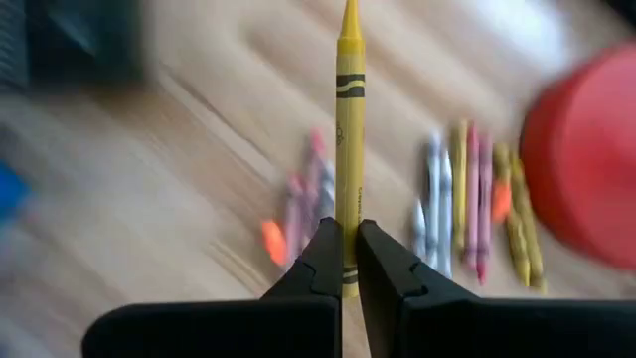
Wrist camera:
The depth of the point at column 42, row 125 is 202 millimeters.
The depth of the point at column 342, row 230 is 96 millimeters.
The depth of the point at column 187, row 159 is 207 millimeters.
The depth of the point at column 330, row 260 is 74 millimeters.
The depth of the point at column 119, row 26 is 208 millimeters.
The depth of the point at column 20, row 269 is 196 millimeters.
